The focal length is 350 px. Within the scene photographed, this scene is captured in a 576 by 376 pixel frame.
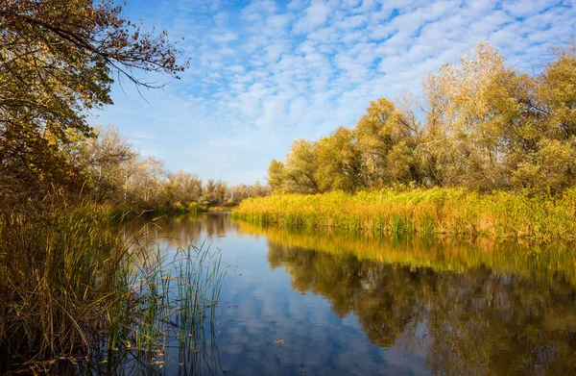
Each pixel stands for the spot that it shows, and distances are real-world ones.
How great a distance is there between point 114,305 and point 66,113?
478 cm

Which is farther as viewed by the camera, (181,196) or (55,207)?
(181,196)

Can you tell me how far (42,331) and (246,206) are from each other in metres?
30.9

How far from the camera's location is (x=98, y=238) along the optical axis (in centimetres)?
580

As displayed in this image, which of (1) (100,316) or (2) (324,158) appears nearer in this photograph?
(1) (100,316)

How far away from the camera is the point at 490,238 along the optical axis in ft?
50.0

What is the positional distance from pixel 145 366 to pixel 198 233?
17.2m

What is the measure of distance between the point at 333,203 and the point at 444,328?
58.2ft

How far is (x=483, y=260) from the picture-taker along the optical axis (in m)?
10.5

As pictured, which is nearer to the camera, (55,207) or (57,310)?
(57,310)

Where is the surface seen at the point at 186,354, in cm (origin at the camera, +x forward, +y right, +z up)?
(423, -122, -200)

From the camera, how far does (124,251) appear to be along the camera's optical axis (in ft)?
15.0

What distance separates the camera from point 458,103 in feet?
71.6

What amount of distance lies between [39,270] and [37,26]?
10.4ft

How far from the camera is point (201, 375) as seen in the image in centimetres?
379

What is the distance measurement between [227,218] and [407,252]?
29.0m

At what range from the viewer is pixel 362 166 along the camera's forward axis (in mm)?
33594

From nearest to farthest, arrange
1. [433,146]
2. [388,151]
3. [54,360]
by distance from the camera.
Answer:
[54,360] < [433,146] < [388,151]

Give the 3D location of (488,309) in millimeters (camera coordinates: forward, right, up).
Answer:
(6062, 3460, -2091)

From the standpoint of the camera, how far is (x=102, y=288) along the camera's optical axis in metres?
4.38

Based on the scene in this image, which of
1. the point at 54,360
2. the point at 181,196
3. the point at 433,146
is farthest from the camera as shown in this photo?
the point at 181,196

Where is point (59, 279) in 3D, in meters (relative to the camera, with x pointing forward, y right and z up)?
(4.36, -2.85, -1.13)

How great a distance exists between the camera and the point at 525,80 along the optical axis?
18.0m
